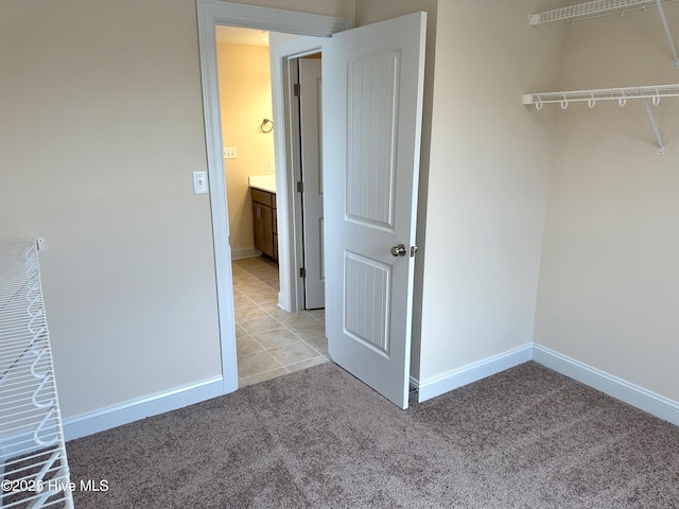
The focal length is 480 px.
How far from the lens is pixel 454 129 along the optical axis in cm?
244

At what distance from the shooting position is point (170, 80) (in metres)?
2.27

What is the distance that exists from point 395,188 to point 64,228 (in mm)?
1562

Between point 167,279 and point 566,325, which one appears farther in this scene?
point 566,325

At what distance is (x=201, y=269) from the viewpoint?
255cm

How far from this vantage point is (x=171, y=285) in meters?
2.48

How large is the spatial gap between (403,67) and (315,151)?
1.65 m

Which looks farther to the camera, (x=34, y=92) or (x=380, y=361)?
(x=380, y=361)

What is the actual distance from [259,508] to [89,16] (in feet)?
7.18

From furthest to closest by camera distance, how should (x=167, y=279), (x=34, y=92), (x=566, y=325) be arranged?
1. (x=566, y=325)
2. (x=167, y=279)
3. (x=34, y=92)

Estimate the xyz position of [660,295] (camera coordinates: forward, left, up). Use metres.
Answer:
(2.48, -1.67, -0.21)

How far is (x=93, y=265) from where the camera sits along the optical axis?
226cm

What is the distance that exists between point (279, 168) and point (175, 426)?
210 centimetres

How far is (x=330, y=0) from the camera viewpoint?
104 inches

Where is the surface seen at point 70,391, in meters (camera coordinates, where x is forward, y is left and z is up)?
(2.33, 1.31, -0.67)

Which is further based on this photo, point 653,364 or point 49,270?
point 653,364

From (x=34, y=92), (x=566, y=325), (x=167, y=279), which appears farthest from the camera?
(x=566, y=325)

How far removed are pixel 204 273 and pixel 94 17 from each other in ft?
4.18

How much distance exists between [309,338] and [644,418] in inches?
83.2

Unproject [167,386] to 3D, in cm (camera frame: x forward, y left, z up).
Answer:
(259, 93, -72)

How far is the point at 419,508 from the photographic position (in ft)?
6.35

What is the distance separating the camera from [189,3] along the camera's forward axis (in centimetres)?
224

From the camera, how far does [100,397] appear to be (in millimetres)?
2408
